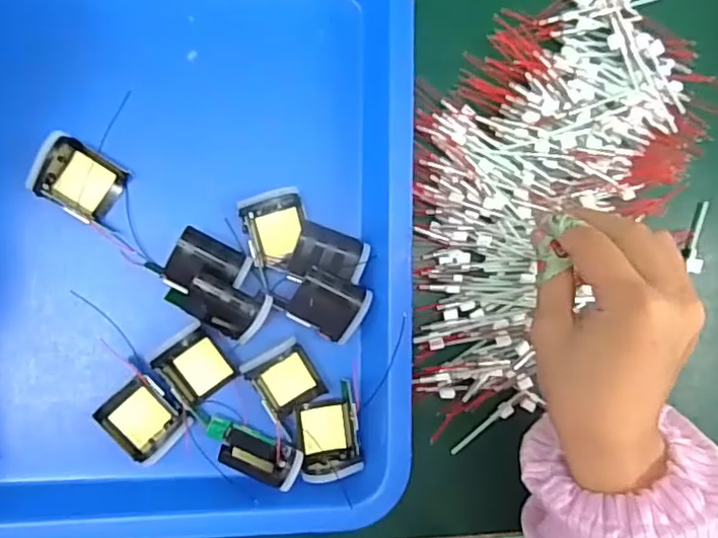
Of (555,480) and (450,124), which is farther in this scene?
(450,124)

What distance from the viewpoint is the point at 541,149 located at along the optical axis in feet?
1.250

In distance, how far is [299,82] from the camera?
0.376 meters

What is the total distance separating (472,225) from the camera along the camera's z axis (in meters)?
0.376

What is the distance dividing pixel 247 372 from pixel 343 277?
0.076 meters

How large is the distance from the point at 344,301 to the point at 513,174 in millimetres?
130

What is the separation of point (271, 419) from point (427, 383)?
95 mm

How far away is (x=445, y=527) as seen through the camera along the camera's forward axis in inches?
15.80

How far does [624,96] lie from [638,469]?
0.744 feet

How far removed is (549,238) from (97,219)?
24.1cm

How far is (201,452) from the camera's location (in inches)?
13.20

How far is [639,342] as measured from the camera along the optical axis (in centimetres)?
26.9

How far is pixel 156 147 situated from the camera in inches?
14.01

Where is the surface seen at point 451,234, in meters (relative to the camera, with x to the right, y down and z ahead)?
(0.056, -0.021, 0.380)

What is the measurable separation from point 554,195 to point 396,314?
0.127 m

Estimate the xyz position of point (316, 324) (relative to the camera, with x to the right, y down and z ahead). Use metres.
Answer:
(-0.024, 0.032, 0.357)

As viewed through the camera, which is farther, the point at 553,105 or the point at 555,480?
the point at 553,105

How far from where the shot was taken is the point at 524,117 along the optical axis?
1.256 feet

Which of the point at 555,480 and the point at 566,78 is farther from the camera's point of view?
the point at 566,78

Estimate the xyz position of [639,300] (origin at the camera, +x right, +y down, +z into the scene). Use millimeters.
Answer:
(117, 13, 264)

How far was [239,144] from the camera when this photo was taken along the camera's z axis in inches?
14.65
